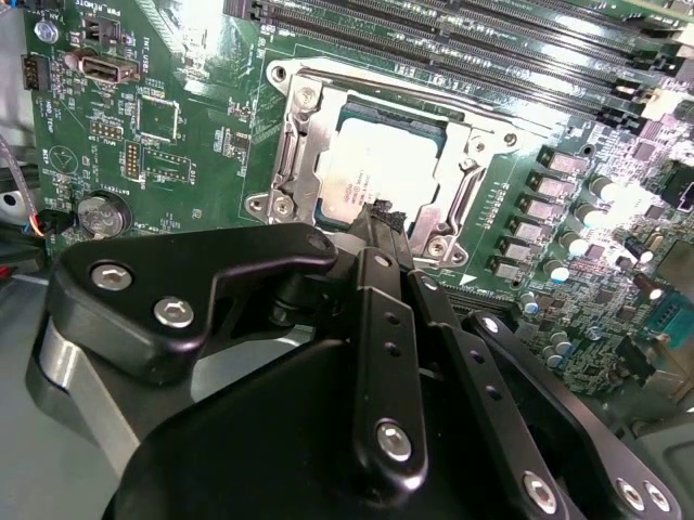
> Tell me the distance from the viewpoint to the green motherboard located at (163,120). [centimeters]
Roughly 17.4 centimeters.
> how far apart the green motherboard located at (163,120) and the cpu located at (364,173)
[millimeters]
Roughly 85 millimeters.
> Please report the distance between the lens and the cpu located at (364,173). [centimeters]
Roughly 17.2 centimeters.
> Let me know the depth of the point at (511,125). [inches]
Roughly 6.6 inches.
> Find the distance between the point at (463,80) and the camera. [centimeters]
Roughly 15.9 centimeters.
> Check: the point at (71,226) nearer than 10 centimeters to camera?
No.
